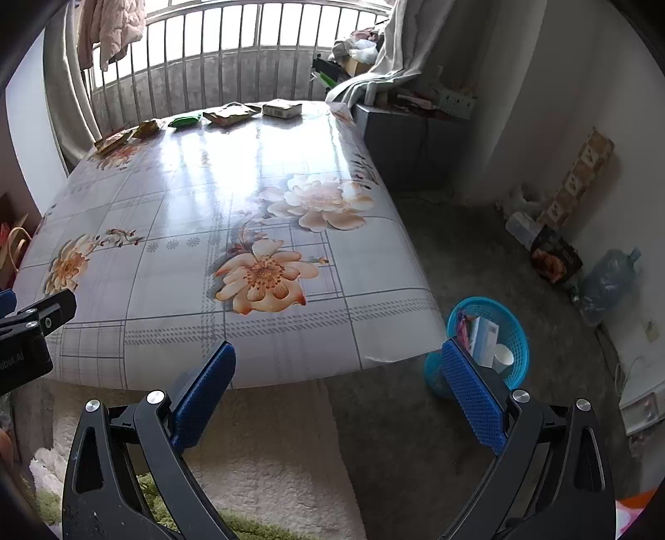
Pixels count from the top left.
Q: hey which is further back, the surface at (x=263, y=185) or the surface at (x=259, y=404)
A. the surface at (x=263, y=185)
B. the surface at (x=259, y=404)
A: A
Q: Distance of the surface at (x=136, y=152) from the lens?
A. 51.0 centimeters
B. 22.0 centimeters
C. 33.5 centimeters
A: C
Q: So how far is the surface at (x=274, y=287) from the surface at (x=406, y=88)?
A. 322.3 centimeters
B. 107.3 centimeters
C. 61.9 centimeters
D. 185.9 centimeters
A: B
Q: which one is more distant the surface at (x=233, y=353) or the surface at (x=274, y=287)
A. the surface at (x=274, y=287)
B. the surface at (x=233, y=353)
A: A
